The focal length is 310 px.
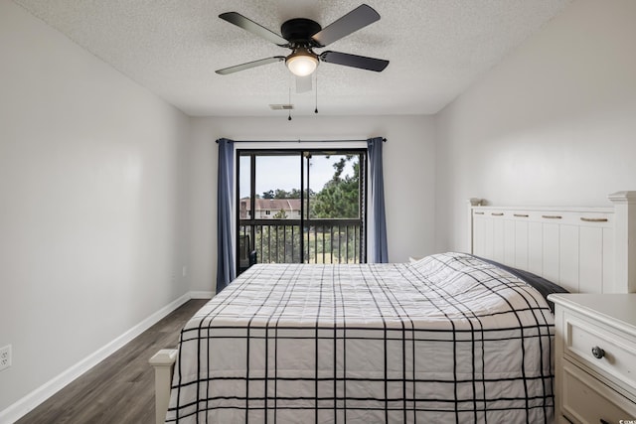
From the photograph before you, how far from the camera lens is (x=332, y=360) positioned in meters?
1.45

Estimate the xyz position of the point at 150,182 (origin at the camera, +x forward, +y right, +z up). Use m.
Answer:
(3.35, -1.80, 0.32)

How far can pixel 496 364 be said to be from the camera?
1463 mm

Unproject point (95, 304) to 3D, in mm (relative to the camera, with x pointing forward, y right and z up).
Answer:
(2539, -1808, -752)

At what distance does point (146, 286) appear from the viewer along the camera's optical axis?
327 centimetres

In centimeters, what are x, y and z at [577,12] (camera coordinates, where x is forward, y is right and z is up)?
(182, 152, 116)

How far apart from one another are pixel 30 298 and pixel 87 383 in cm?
75

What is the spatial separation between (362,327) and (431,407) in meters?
0.46

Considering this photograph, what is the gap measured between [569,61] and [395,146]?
2.37m

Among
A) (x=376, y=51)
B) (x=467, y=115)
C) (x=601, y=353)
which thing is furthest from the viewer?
(x=467, y=115)

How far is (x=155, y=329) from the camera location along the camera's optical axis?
323cm

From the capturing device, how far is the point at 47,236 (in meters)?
2.08

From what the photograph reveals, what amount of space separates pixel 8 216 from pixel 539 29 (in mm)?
3563

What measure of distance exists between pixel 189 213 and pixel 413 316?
11.6 ft

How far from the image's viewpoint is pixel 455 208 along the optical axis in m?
3.59

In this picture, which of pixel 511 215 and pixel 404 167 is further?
pixel 404 167

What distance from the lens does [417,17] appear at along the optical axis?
2.00 metres

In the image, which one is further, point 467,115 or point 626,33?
point 467,115

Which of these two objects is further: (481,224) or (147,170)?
(147,170)

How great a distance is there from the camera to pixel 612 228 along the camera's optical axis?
150 centimetres

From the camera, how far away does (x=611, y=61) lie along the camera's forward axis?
161 cm

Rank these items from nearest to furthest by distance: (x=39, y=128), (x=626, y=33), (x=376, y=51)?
(x=626, y=33)
(x=39, y=128)
(x=376, y=51)

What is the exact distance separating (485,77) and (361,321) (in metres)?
2.60
